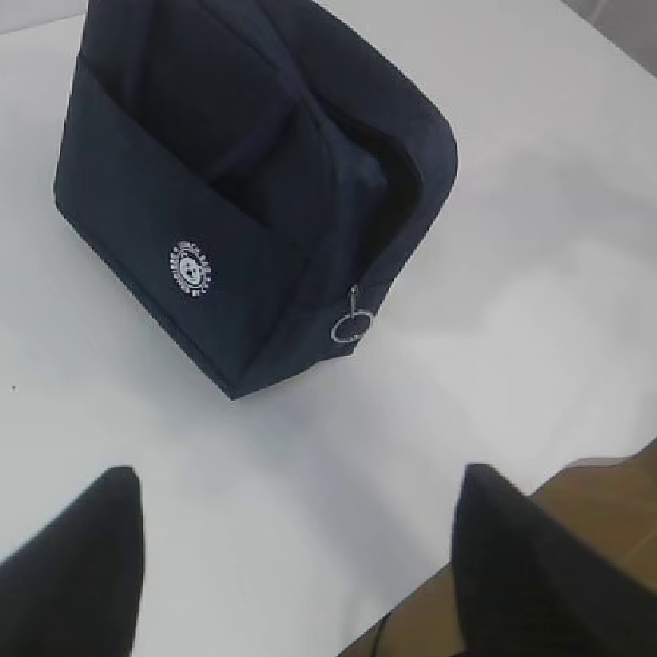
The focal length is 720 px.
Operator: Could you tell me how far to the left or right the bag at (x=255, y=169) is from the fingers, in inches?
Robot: It comes to 0.8 in to the left.
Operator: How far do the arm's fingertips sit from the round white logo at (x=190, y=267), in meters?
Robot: The fingertips are 0.323 m from the round white logo at (x=190, y=267).
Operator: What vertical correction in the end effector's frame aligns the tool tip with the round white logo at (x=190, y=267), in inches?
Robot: The up/down move of the end effector in its own frame that lines it up with the round white logo at (x=190, y=267) is 1.9 in down.
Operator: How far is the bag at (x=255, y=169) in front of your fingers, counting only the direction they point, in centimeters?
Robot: Approximately 28.2 cm.
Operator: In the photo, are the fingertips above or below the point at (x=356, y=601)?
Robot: The fingertips appear above the point at (x=356, y=601) in the photo.
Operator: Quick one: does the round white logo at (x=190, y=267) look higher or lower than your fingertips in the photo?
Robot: In the photo, the round white logo at (x=190, y=267) appears higher than the fingertips.
